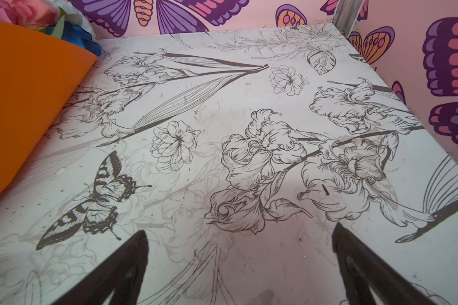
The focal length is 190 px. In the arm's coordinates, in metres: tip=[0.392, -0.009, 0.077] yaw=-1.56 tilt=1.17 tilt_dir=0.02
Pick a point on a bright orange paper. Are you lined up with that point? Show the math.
Bright orange paper: at (33, 68)
Spot straight below the gripper: (239, 263)
Gap right in the picture: about -0.216 m
Gap up in the picture: about 0.157 m
Picture right, in the arm's axes = (cos(yaw), sin(yaw)) = (cos(-1.56), sin(-1.56)) = (0.011, -1.000)
Picture up, in the arm's axes = (-sin(yaw), cos(yaw)) = (1.000, 0.011)
Move = gap right * picture right + gap up * picture up = -0.216 * (0.011, -1.000) + 0.157 * (1.000, 0.011) = (0.155, 0.218) m
Target = tip + move = (0.392, -0.009) + (0.155, 0.218) = (0.547, 0.209) m
Length of the move = sqrt(0.155^2 + 0.218^2) = 0.267 m
Lined up (within 0.02 m)? 0.267 >= 0.02, so no
